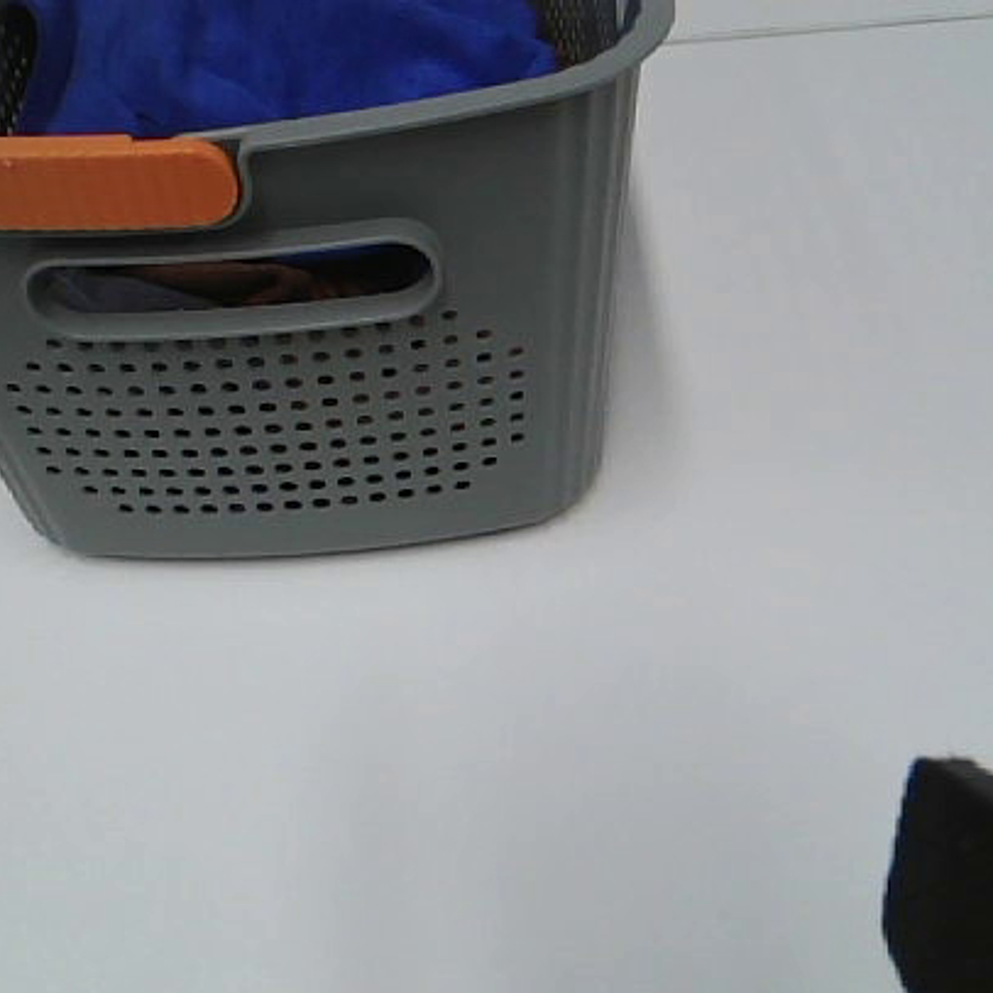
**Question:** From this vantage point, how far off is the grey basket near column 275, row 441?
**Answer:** 16.1in

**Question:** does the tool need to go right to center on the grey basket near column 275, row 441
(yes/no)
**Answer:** no

